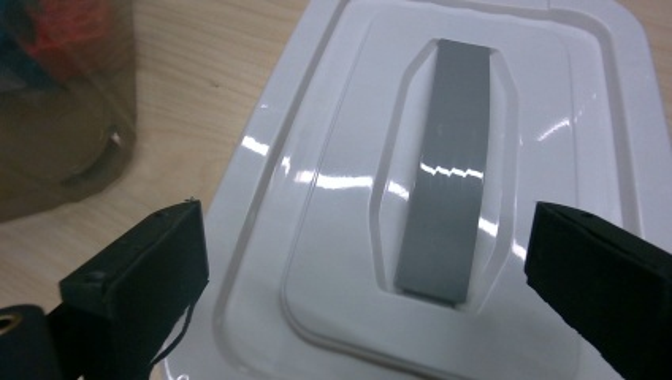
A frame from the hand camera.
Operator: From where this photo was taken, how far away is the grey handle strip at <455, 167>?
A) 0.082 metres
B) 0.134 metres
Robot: B
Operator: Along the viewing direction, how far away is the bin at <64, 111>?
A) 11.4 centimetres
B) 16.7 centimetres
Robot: B
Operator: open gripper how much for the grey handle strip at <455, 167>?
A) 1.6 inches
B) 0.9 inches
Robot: B
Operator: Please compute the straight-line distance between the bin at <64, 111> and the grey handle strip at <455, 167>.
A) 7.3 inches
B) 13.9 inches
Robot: A
